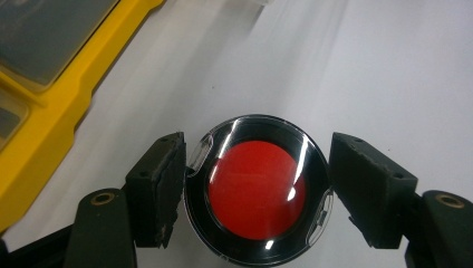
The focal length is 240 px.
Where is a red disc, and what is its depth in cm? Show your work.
Location: (257, 190)
Endpoints: (257, 141), (257, 239)
Span in the image = 239 - 141 = 98 px
True span: about 3.4 cm
Depth = focal length * true span / span in the image = 240 * 3.4 / 98 = 8.3 cm
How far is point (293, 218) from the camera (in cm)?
8.4
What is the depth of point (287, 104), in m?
0.173
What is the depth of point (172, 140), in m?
0.091
